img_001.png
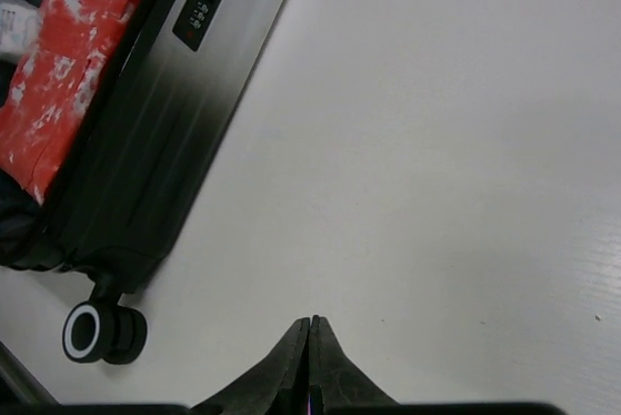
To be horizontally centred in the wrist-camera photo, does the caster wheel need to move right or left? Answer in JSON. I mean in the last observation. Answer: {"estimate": "right"}
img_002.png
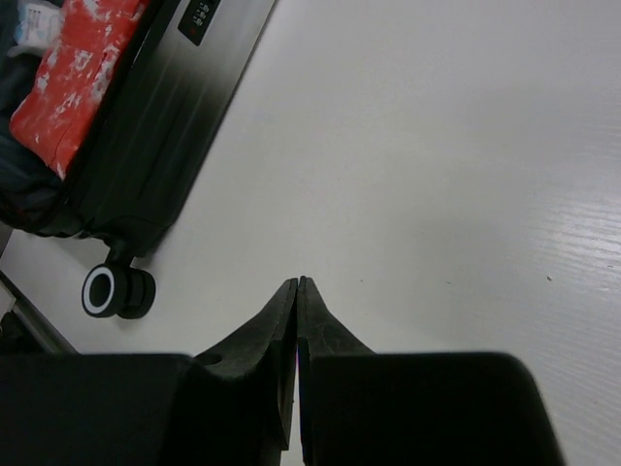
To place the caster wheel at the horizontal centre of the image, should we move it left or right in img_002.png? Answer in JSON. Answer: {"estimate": "right"}
